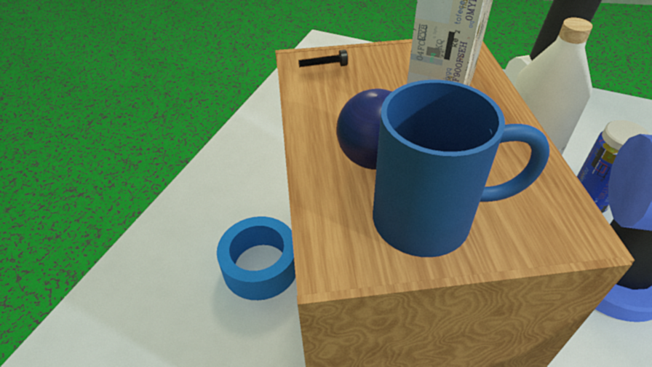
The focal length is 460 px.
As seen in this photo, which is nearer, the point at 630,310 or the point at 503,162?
the point at 503,162

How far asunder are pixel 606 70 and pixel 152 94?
217.6 centimetres

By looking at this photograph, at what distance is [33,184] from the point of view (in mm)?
1775

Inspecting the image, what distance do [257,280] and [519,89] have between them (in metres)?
0.413

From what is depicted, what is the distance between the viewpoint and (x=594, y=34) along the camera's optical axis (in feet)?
8.067

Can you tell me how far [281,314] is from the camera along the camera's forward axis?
0.620m

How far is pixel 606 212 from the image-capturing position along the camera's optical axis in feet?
2.395

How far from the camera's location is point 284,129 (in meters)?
0.378

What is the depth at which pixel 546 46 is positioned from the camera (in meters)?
0.660

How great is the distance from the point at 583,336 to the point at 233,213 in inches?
20.62

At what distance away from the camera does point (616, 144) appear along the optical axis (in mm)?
631

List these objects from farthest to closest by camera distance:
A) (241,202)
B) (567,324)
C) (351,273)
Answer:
(241,202) > (567,324) > (351,273)

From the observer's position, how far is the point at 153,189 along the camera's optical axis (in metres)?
1.744

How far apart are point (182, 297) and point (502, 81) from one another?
49.2 cm

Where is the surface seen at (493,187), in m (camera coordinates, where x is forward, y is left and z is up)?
(0.295, -0.107, -0.003)

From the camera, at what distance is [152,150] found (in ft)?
6.222

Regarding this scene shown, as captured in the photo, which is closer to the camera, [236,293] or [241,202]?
[236,293]

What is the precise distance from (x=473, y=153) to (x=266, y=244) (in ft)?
1.668

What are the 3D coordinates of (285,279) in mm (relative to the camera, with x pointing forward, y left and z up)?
(629, 55, -131)

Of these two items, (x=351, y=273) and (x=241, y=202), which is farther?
(x=241, y=202)

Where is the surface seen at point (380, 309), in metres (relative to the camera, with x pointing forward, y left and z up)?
(0.285, -0.034, -0.078)

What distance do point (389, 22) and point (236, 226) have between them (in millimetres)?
2209

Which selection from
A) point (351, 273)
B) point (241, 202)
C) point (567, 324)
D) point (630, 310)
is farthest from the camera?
point (241, 202)
